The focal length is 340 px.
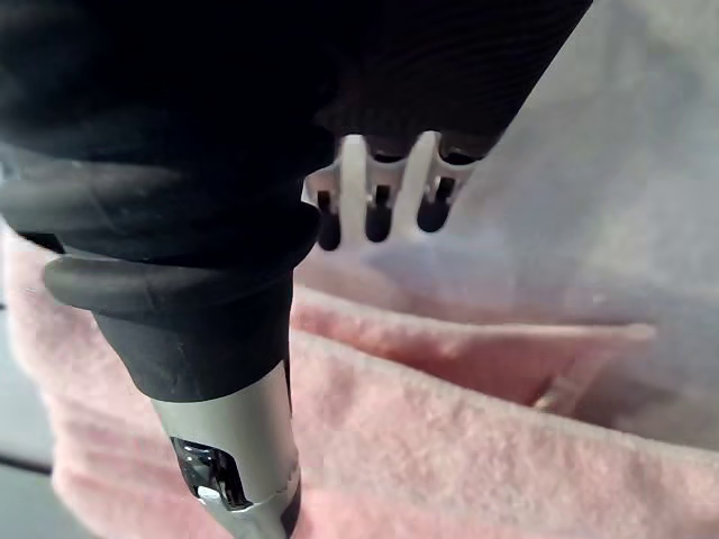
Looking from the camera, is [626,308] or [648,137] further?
[626,308]

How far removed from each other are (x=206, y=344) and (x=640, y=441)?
0.22 m

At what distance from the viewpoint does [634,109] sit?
147 mm

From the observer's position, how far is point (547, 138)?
160mm

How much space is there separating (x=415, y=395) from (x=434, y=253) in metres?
0.08

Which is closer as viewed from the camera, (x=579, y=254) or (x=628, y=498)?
(x=628, y=498)

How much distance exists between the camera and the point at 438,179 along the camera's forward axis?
132 millimetres

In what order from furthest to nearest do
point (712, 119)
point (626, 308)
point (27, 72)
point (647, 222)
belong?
1. point (626, 308)
2. point (647, 222)
3. point (712, 119)
4. point (27, 72)

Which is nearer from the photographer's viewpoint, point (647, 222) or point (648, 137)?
point (648, 137)

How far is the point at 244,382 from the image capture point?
6.6cm

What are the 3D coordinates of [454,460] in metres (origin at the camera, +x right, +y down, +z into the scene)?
(0.052, 0.087, 0.169)

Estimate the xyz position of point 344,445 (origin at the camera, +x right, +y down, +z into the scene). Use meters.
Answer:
(-0.003, 0.080, 0.170)

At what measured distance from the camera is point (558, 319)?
22.1 centimetres

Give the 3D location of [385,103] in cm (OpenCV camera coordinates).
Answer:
(0.7, -3.7, 6.9)

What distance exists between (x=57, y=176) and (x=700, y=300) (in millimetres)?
294

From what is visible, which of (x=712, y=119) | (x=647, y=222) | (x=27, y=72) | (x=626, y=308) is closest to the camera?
(x=27, y=72)

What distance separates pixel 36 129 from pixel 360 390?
0.526 feet

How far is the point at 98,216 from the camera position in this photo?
0.05m

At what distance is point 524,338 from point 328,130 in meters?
0.20

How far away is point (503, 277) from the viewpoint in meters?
0.21

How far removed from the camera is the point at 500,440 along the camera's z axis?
0.17 metres

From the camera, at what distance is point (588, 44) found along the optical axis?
0.14 meters
